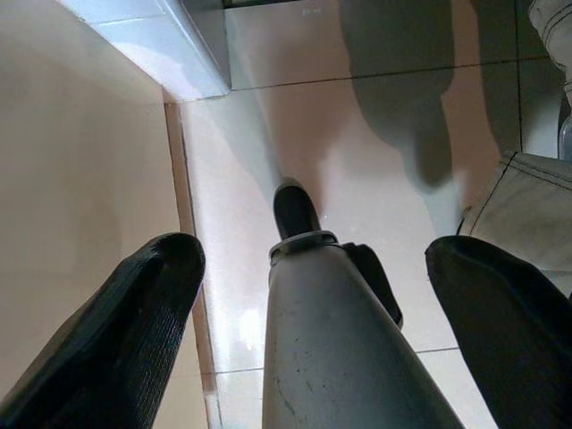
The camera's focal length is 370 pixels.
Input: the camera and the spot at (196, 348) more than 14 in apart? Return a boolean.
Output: true
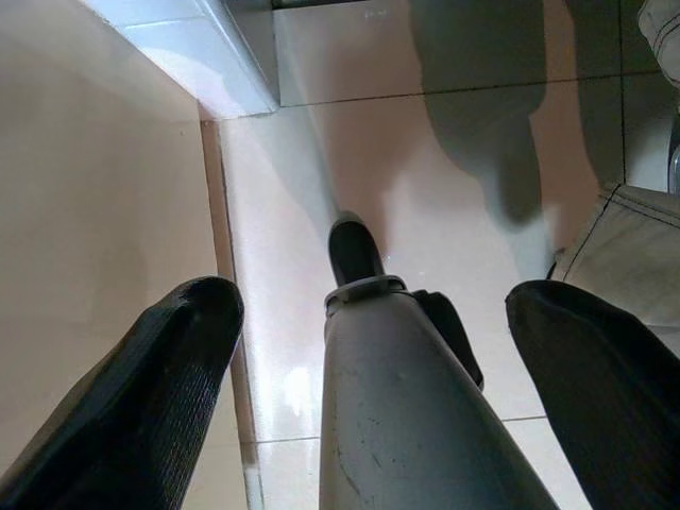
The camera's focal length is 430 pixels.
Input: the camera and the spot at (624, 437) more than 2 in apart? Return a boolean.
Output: true
